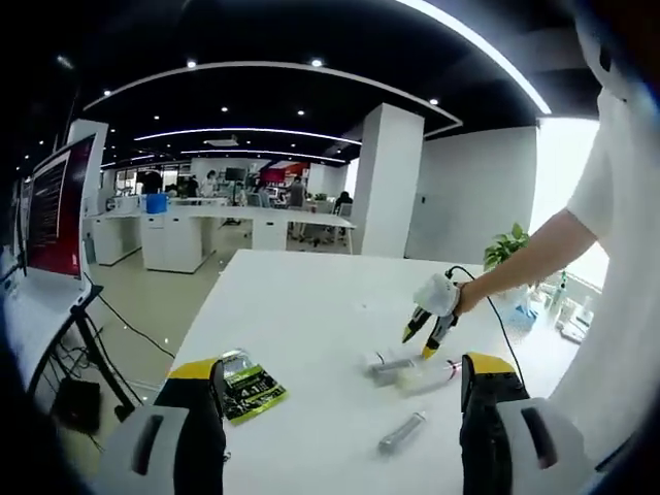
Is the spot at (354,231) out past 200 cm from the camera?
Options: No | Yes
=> Yes
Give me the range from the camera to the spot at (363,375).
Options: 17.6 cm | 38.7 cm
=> 38.7 cm
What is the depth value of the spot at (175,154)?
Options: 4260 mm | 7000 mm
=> 4260 mm
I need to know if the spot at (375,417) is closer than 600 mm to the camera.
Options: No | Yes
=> Yes
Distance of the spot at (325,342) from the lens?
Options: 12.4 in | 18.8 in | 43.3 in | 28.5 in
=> 18.8 in
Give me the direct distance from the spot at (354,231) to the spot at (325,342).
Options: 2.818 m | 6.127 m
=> 2.818 m
